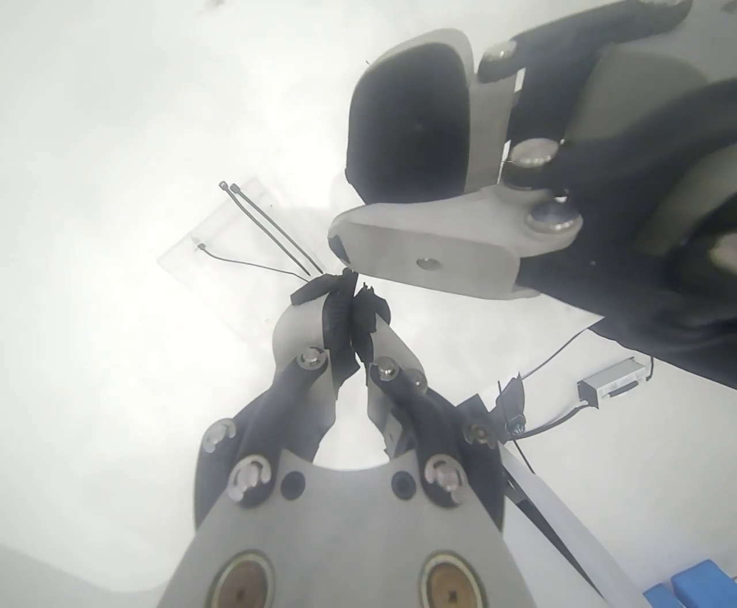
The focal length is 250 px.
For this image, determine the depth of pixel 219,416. approx. 27.0 centimeters
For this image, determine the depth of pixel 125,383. approx. 24.7 centimeters
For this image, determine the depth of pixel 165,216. approx. 21.0 centimeters
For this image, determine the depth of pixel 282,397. approx. 7.7 centimeters
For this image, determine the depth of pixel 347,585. approx. 4.4 centimeters
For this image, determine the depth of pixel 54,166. approx. 19.2 centimeters
